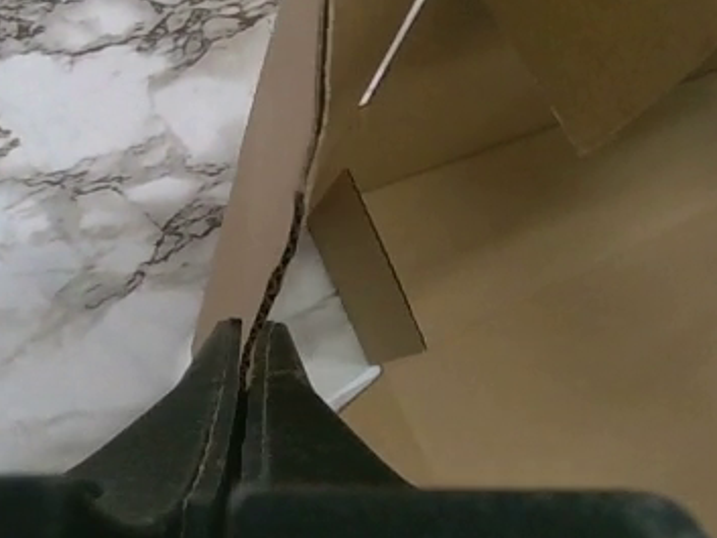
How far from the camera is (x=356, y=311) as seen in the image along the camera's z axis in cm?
26.9

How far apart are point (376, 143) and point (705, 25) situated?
0.134 metres

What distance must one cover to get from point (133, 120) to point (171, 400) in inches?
6.91

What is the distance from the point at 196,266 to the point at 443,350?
0.307ft

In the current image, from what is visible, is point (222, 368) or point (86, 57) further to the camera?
point (86, 57)

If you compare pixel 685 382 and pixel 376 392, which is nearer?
pixel 376 392

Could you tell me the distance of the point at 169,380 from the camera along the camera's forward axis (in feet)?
0.790

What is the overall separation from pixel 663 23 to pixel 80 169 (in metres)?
0.176

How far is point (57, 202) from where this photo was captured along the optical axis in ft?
0.783

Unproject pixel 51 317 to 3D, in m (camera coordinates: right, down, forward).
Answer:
(-0.091, 0.014, 0.229)

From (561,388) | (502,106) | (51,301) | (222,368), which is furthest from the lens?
(561,388)

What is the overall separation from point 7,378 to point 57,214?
0.171 ft

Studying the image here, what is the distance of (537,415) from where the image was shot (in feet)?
0.975

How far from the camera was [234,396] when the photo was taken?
0.345ft

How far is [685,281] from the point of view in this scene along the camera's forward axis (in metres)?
0.339

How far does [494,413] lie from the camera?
11.42 inches

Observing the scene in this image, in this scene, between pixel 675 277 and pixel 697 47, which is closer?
pixel 697 47

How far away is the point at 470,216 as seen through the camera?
30.2 centimetres

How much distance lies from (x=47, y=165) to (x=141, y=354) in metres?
0.066

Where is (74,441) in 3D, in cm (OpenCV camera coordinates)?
(-8.2, 5.0, 22.3)

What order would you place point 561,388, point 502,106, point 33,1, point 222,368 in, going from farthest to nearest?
point 561,388 > point 502,106 > point 33,1 > point 222,368

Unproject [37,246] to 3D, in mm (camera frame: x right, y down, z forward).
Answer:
(-97, -7, 233)

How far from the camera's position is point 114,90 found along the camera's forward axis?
10.12 inches
